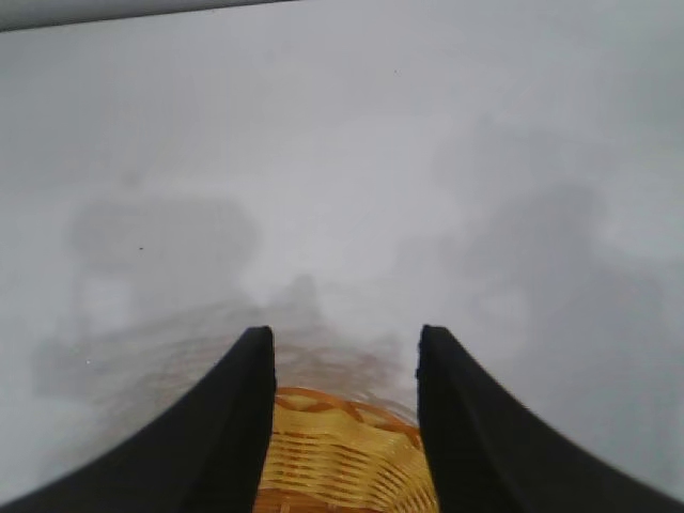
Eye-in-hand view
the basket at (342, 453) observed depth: 0.26 metres.
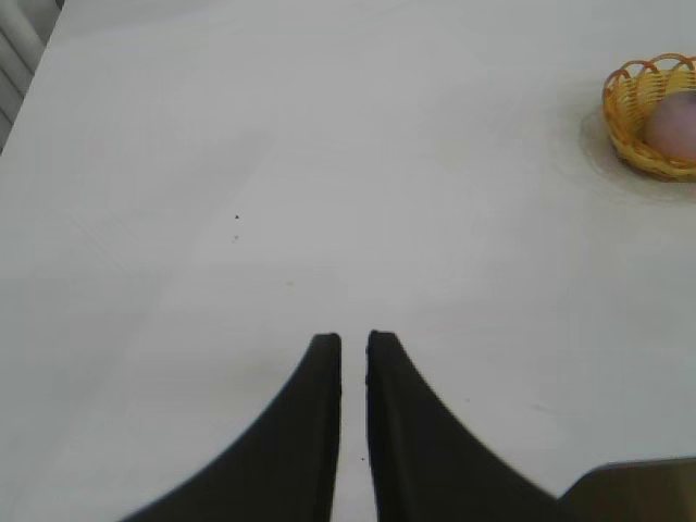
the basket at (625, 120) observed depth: 0.44 metres.
